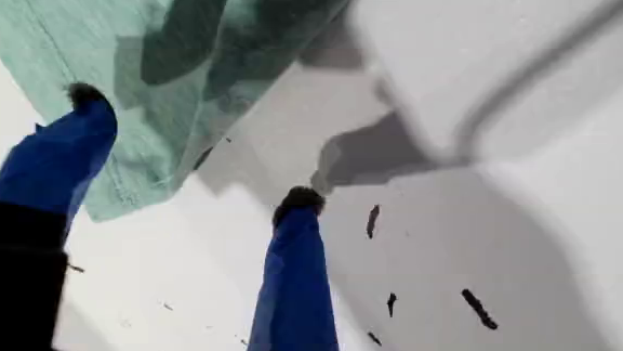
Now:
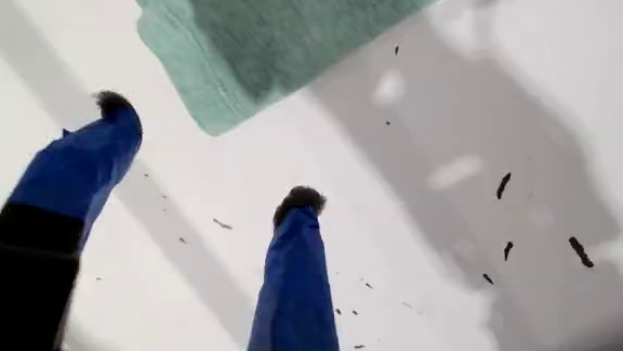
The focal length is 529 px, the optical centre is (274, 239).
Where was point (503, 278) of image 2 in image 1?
[391, 339]
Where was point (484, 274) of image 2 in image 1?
[369, 333]
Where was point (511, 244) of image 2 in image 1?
[393, 296]
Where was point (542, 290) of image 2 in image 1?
out of view
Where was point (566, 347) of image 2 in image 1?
out of view
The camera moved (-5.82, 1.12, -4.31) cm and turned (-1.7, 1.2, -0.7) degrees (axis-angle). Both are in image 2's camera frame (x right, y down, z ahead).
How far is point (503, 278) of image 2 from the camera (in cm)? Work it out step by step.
Match in image 1: (391, 339)
Lens distortion: small
Corrected for the turn = (391, 339) rotated by (1.7, -1.2, 0.7) degrees = (378, 324)
Parallax in x = 378 - 503 = -125 px
Pixels from centre = 378 - 274 = 104 px
Depth = (focal length × move right - pixels from centre × move ahead) / parallax = (529 × (-5.82) - 104 × (-4.31)) / (-125) = (-3078.78 - (-448.24)) / (-125) = -2630.54 / (-125) = 21.0 cm
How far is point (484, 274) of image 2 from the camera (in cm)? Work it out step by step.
Match in image 1: (369, 333)
Lens distortion: small
Corrected for the turn = (369, 333) rotated by (1.7, -1.2, 0.7) degrees = (356, 318)
Parallax in x = 356 - 484 = -128 px
Pixels from centre = 356 - 274 = 82 px
Depth = (focal length × move right - pixels from centre × move ahead) / parallax = (529 × (-5.82) - 82 × (-4.31)) / (-128) = (-3078.78 - (-353.42)) / (-128) = -2725.36 / (-128) = 21.3 cm
